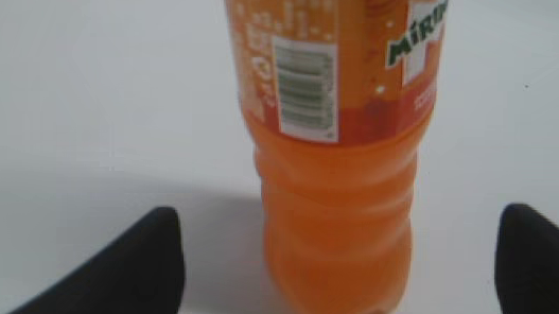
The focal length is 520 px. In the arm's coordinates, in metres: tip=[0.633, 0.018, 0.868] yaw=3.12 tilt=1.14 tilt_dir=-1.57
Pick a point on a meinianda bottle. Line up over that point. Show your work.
Meinianda bottle: at (338, 129)
Going straight down, the gripper lands: below the image
Offset right in the image ≈ 0.000 m
Offset up in the image ≈ 0.026 m
Image right, in the arm's axes = (cos(yaw), sin(yaw)) = (cos(3.12), sin(3.12)) = (-1.000, 0.022)
Image up, in the arm's axes = (-sin(yaw), cos(yaw)) = (-0.022, -1.000)
Move = offset right · image right + offset up · image up = 0.000 · (-1.000, 0.022) + 0.026 · (-0.022, -1.000) = (-0.001, -0.026) m
New position = tip + move = (0.633, 0.018) + (-0.001, -0.026) = (0.632, -0.008) m
Distance to move = √((-0.001)² + (-0.026)²) = 0.026 m
Lined up to begin with (within 0.02 m)? 0.026 ≥ 0.02, so no
